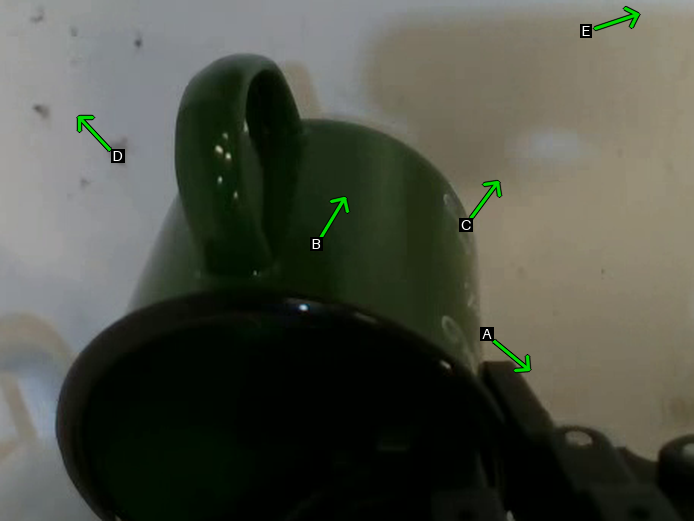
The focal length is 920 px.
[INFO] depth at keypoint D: 27 cm.
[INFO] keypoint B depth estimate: 17 cm.
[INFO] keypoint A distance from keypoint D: 15 cm.
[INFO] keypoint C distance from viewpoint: 25 cm.
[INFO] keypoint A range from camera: 26 cm.
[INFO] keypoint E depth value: 22 cm.
